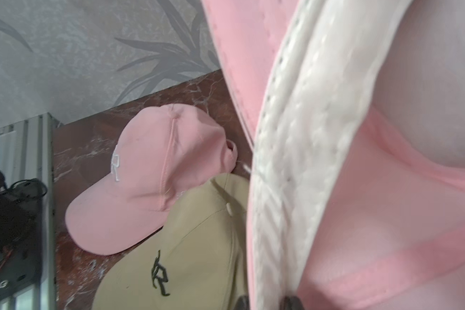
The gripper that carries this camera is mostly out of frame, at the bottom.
Q: Looking at the image, how far left or right of the fingertips is the cream sweatband at pixel 302,139 in millimeters?
A: Right by 9 millimetres
Q: For pointing straight at the cream sweatband at pixel 302,139, is the needed shift up or down in the camera frame?
A: Up
